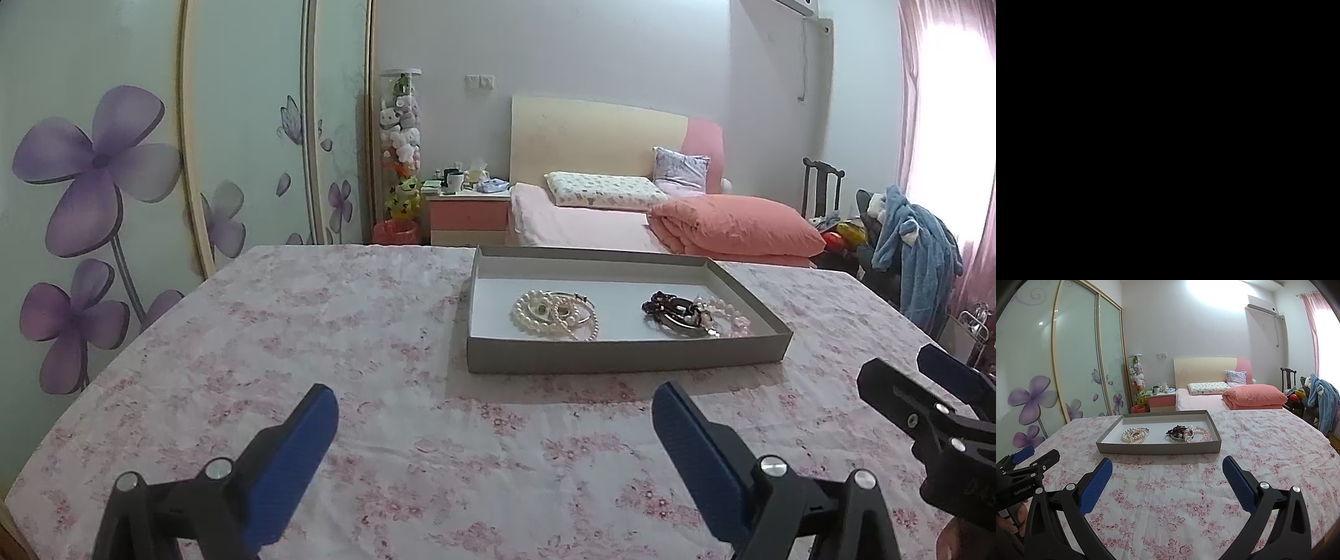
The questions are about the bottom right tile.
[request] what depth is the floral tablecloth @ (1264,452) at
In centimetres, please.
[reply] Looks like 26.2 cm.
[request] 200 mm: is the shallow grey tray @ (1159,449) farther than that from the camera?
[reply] yes
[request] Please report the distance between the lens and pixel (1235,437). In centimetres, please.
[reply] Looks like 34.7 cm.
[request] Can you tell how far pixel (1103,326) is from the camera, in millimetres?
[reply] Looks like 1374 mm.
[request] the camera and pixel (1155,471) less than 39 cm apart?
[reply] yes
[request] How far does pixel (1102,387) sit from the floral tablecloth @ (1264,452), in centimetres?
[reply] I'd say 177.8 cm.
